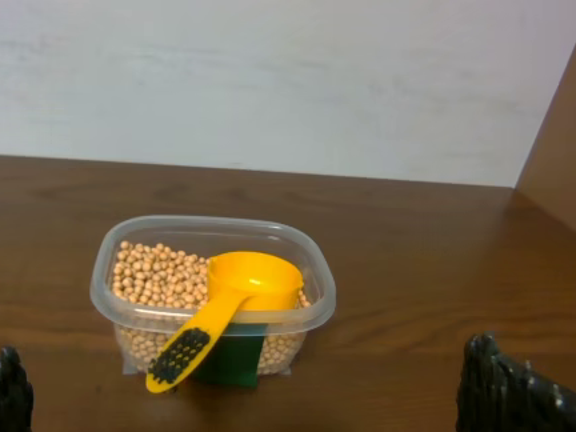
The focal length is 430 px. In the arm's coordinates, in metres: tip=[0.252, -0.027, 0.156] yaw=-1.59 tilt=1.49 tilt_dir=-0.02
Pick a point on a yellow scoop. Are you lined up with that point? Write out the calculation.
Yellow scoop: at (255, 280)
Where the gripper would land if lowered vertically: below the picture
Offset right in the picture ≈ 0.022 m
Offset up in the picture ≈ 0.188 m
Picture right, in the arm's axes = (cos(yaw), sin(yaw)) = (cos(-1.59), sin(-1.59)) = (-0.019, -1.000)
Picture up, in the arm's axes = (-sin(yaw), cos(yaw)) = (1.000, -0.019)
Move = offset right × picture right + offset up × picture up = 0.022 × (-0.019, -1.000) + 0.188 × (1.000, -0.019) = (0.188, -0.026) m
New position = tip + move = (0.252, -0.027) + (0.188, -0.026) = (0.440, -0.053) m
Length of the move = √(0.188² + (-0.026)²) = 0.190 m
Lined up (within 0.02 m)? 0.190 ≥ 0.02, so no
